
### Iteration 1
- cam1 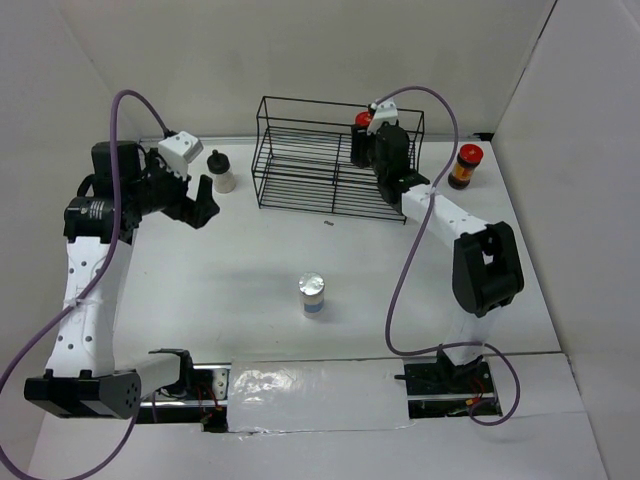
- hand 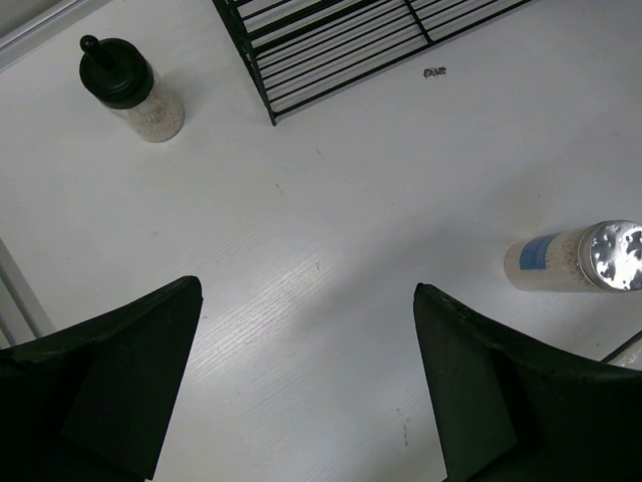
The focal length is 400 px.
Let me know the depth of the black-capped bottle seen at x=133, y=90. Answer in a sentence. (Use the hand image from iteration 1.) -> From where the picture was taken, the black-capped bottle seen at x=133, y=90 is about 374mm away.

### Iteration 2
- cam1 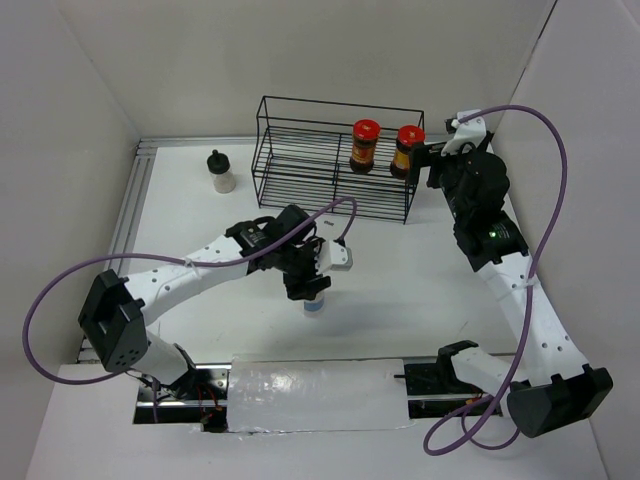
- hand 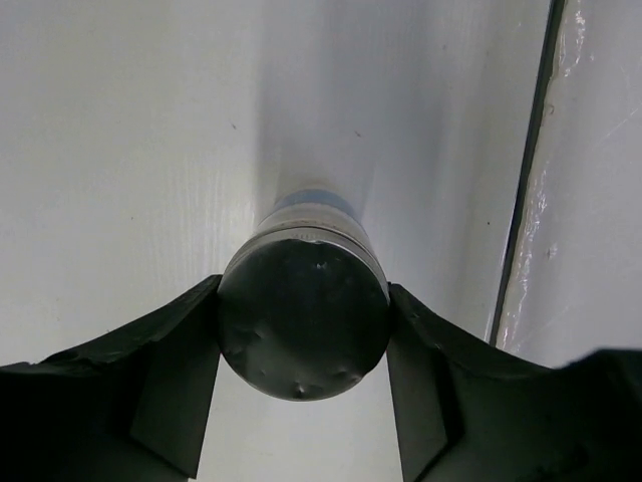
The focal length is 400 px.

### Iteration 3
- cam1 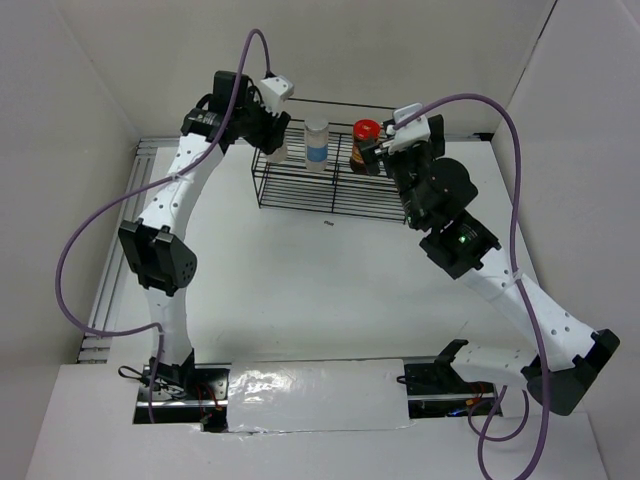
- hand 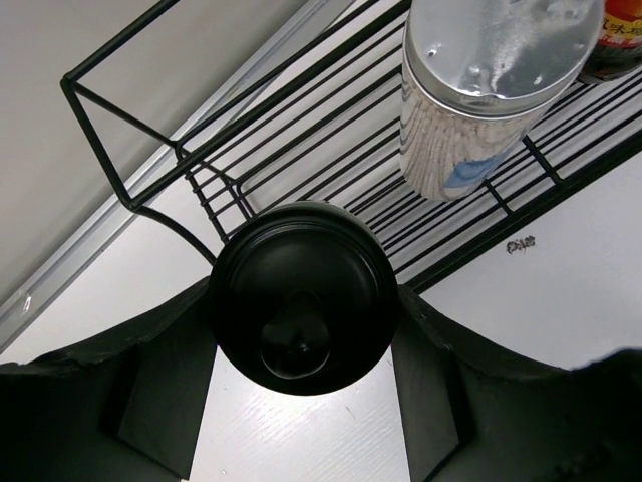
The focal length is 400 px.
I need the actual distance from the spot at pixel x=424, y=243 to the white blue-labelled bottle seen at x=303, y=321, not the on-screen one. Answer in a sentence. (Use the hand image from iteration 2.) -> The spot at pixel x=424, y=243 and the white blue-labelled bottle seen at x=303, y=321 sit about 171mm from each other.
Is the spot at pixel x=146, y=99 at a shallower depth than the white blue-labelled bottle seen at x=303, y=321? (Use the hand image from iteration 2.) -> No
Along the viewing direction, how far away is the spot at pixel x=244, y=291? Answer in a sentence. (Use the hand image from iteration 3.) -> The spot at pixel x=244, y=291 is at a depth of 122mm.
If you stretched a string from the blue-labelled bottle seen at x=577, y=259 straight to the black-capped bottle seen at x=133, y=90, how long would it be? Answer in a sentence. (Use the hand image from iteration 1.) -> Between the blue-labelled bottle seen at x=577, y=259 and the black-capped bottle seen at x=133, y=90, the distance is 423mm.
